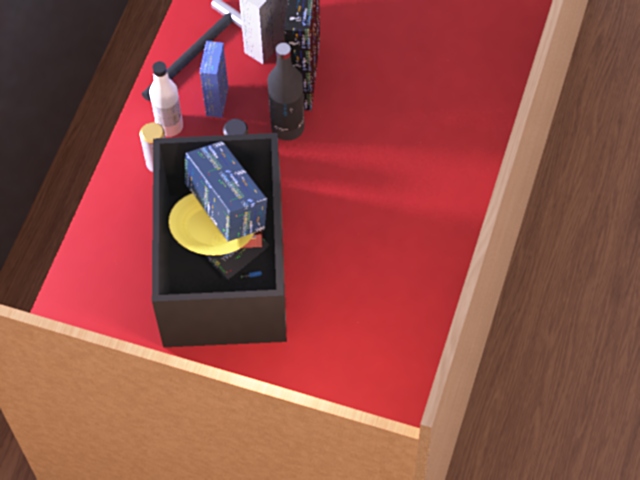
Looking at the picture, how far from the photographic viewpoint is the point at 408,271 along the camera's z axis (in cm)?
331.1

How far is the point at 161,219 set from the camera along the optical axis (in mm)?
3184

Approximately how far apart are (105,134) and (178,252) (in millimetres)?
990

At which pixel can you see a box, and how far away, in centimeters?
(225,191), 310.6 centimeters

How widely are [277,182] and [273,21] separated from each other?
497 millimetres

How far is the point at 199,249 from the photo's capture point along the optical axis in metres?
3.123

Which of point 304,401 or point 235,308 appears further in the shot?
point 235,308

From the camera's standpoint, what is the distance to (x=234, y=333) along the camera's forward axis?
3187 mm

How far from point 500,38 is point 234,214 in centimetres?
89.3

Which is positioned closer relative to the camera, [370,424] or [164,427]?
[370,424]

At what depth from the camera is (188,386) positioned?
2815 millimetres

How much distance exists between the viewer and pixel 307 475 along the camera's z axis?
9.951ft

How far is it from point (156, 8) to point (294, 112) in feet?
3.926

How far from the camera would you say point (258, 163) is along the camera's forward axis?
3.302 meters

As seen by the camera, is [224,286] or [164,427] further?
[224,286]

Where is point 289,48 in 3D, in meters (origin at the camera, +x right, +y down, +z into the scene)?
(-0.064, -0.401, 3.226)

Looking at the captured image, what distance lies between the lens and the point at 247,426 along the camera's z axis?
2.899 metres

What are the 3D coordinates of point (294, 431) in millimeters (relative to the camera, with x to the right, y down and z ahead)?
(-47, 353, 2842)
